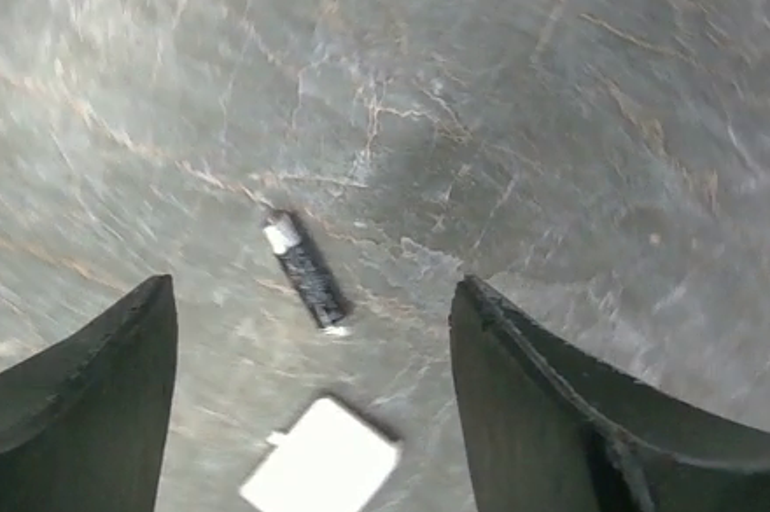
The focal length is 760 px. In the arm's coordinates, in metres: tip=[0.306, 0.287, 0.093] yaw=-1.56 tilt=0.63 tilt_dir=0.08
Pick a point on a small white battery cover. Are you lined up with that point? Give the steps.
Small white battery cover: at (328, 465)
Spot straight below the gripper: (331, 187)
Offset right in the image ≈ -0.001 m
Offset up in the image ≈ -0.097 m
Image right, in the arm's axes = (cos(yaw), sin(yaw)) = (cos(-1.56), sin(-1.56)) = (0.011, -1.000)
Image up, in the arm's axes = (-sin(yaw), cos(yaw)) = (1.000, 0.011)
Move = offset right × image right + offset up × image up = -0.001 × (0.011, -1.000) + (-0.097) × (1.000, 0.011) = (-0.097, 0.000) m
New position = tip + move = (0.306, 0.287) + (-0.097, 0.000) = (0.209, 0.287) m
Distance to move = √((-0.097)² + 0.000²) = 0.097 m
Lined up (within 0.02 m)? 0.097 ≥ 0.02, so no
